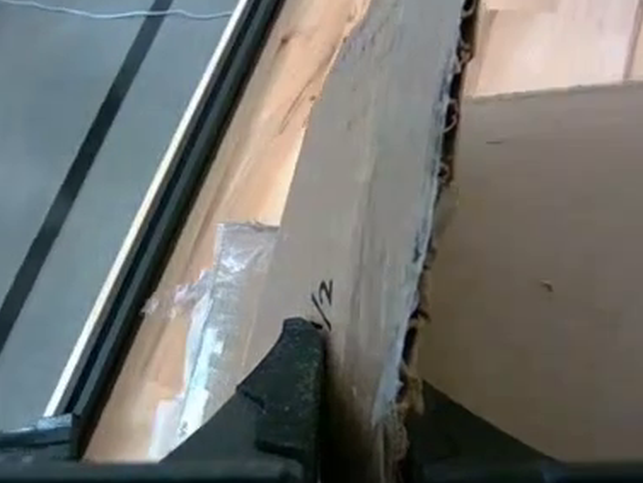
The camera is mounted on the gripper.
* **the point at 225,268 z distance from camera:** 0.349 m
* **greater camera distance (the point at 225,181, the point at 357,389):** the point at 225,181
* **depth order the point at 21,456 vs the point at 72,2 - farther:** the point at 72,2
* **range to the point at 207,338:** 0.334 m
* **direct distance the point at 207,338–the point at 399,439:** 0.283 m
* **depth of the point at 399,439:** 0.064 m
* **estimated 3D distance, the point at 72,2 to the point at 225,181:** 1.897 m
